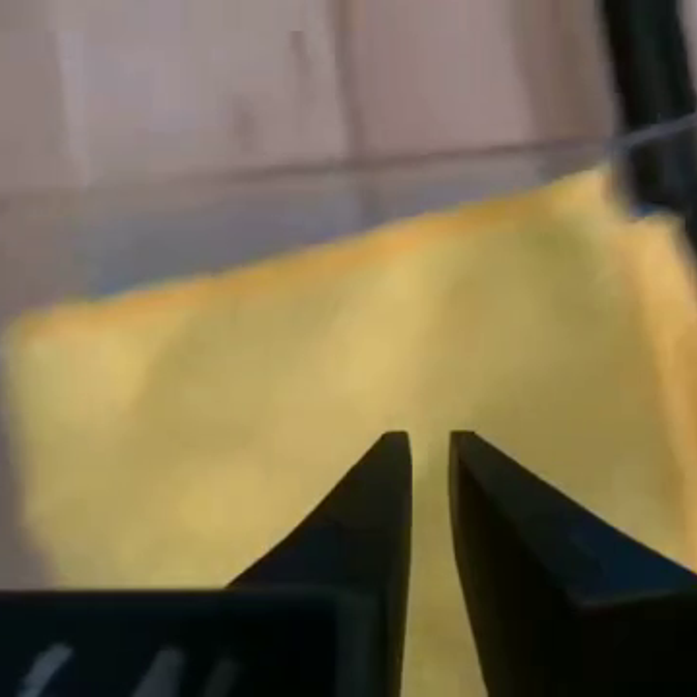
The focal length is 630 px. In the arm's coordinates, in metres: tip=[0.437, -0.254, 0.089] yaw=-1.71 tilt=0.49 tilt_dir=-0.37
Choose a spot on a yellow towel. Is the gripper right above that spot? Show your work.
Yellow towel: at (330, 390)
Going straight down, the gripper lands at: (368, 444)
Gap right in the picture ≈ -0.014 m
Gap up in the picture ≈ 0.015 m
Picture right, in the arm's axes = (cos(yaw), sin(yaw)) = (cos(-1.71), sin(-1.71)) = (-0.139, -0.990)
Picture up, in the arm's axes = (-sin(yaw), cos(yaw)) = (0.990, -0.139)
Move = gap right · picture right + gap up · picture up = -0.014 · (-0.139, -0.990) + 0.015 · (0.990, -0.139) = (0.017, 0.012) m
New position = tip + move = (0.437, -0.254) + (0.017, 0.012) = (0.454, -0.242) m
Length of the move = √(0.017² + 0.012²) = 0.021 m
Lined up (within 0.02 m)? 0.021 ≥ 0.02, so no
